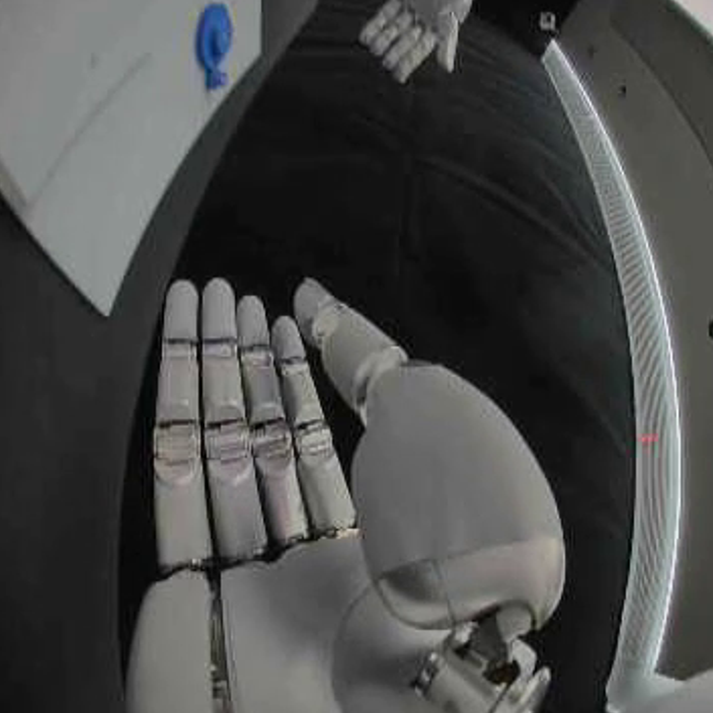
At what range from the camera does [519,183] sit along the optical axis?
105.4cm

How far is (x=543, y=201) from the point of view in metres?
1.080

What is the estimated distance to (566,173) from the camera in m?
1.252

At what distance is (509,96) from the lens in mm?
1308

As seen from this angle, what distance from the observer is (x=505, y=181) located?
3.362ft

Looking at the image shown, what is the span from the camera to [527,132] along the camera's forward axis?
4.043 feet

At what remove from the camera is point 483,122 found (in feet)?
3.648

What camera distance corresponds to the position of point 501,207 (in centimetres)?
96.9

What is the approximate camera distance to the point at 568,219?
1114 mm
